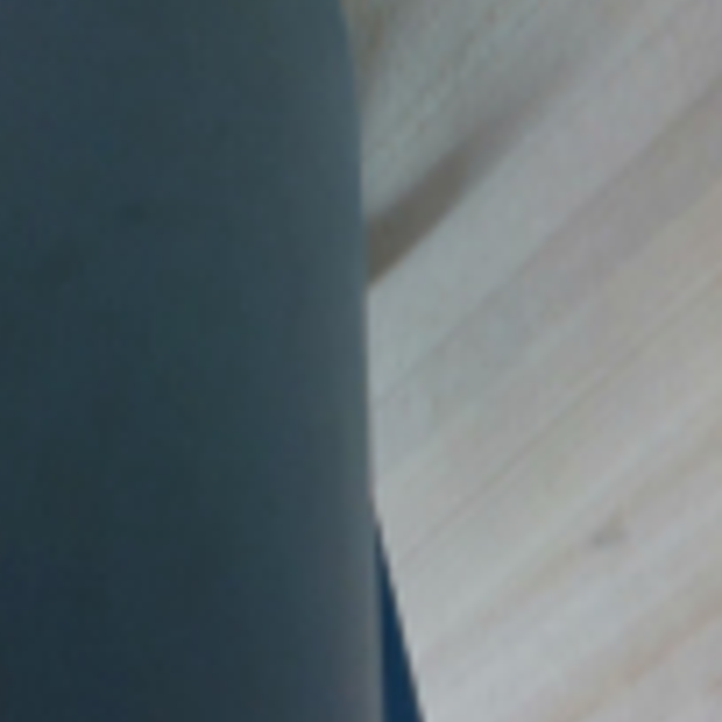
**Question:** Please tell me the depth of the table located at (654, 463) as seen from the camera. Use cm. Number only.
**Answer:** 15.9

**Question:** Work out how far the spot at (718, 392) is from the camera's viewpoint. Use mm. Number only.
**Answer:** 153

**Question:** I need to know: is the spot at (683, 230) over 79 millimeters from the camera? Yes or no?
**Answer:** Yes.

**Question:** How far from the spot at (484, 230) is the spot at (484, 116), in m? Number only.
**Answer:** 0.014

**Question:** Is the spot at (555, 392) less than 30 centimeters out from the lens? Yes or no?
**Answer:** Yes.

